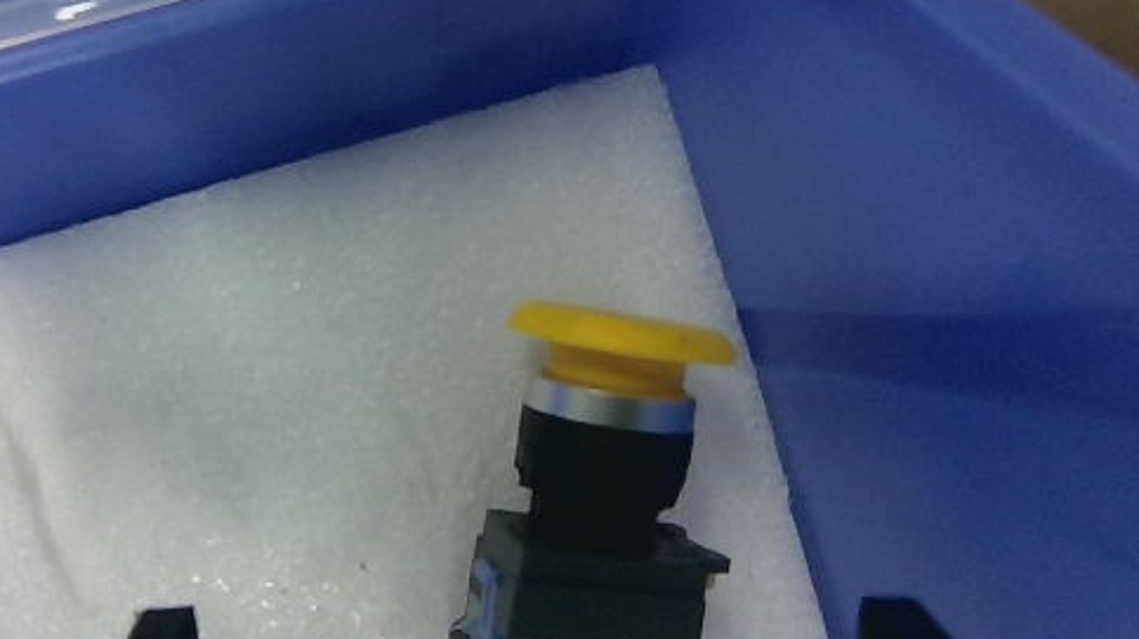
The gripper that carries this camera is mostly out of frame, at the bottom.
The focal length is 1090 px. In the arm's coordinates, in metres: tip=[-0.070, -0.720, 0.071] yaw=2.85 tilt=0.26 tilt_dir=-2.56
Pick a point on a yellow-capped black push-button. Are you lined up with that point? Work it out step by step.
Yellow-capped black push-button: pixel (600, 578)
Spot straight below the gripper: (505, 617)
Gap right in the picture ≈ 0.015 m
Gap up in the picture ≈ 0.006 m
Picture right, in the arm's axes = (cos(yaw), sin(yaw)) = (cos(2.85), sin(2.85)) = (-0.958, 0.287)
Picture up, in the arm's axes = (-sin(yaw), cos(yaw)) = (-0.287, -0.958)
Move = gap right × picture right + gap up × picture up = 0.015 × (-0.958, 0.287) + 0.006 × (-0.287, -0.958) = (-0.016, -0.001) m
Target = tip + move = (-0.070, -0.720) + (-0.016, -0.001) = (-0.086, -0.721) m
Distance to move = √((-0.016)² + (-0.001)²) = 0.016 m
Lined up (within 0.02 m)? 0.016 < 0.02, so yes
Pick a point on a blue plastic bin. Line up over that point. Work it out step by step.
Blue plastic bin: pixel (854, 27)
Spot straight below the gripper: (505, 617)
Gap right in the picture ≈ 0.042 m
Gap up in the picture ≈ 0.085 m
Picture right, in the arm's axes = (cos(yaw), sin(yaw)) = (cos(2.85), sin(2.85)) = (-0.958, 0.287)
Picture up, in the arm's axes = (-sin(yaw), cos(yaw)) = (-0.287, -0.958)
Move = gap right × picture right + gap up × picture up = 0.042 × (-0.958, 0.287) + 0.085 × (-0.287, -0.958) = (-0.065, -0.069) m
Target = tip + move = (-0.070, -0.720) + (-0.065, -0.069) = (-0.135, -0.789) m
Distance to move = √((-0.065)² + (-0.069)²) = 0.095 m
Lined up before moving (within 0.02 m)? 0.095 ≥ 0.02, so no
